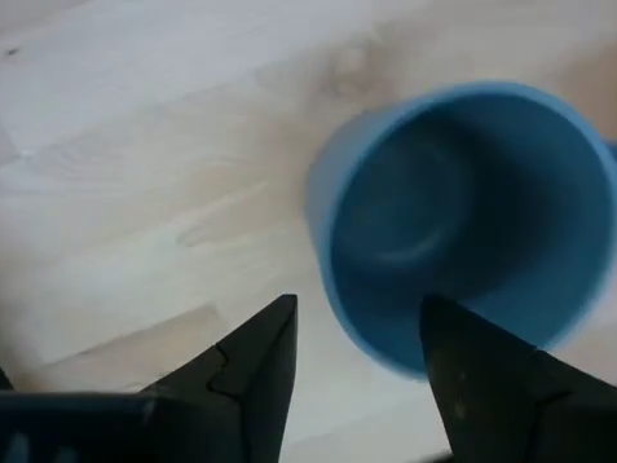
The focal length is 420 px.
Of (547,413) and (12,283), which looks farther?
(12,283)

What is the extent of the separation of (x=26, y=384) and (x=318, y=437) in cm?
15.0

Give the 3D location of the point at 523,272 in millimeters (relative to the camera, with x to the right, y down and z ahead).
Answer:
(77, 15, 149)

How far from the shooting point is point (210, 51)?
0.174 metres

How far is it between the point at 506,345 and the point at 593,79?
188 millimetres

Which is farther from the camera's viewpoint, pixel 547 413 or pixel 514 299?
pixel 514 299

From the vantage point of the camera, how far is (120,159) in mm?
181

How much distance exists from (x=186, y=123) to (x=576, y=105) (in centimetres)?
18.4

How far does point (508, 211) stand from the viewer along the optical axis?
16.4 centimetres

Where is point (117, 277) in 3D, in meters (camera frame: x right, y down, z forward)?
(-0.088, 0.021, 0.193)

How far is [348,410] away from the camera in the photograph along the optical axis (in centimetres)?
22.9

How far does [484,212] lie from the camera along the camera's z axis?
0.595 feet

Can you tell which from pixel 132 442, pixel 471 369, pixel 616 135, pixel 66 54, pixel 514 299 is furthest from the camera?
pixel 616 135

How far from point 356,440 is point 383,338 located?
136 mm

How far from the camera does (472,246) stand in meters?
0.183

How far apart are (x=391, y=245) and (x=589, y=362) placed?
15.3cm

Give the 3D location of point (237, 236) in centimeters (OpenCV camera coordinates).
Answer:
(-3.3, 0.2, 19.5)

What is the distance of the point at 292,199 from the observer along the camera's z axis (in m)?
0.194

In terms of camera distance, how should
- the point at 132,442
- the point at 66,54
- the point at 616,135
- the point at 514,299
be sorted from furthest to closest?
the point at 616,135, the point at 66,54, the point at 514,299, the point at 132,442

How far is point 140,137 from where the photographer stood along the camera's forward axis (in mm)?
179

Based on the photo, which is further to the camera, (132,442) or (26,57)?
(26,57)

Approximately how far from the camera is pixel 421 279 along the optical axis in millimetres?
193

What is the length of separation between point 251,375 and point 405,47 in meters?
0.167
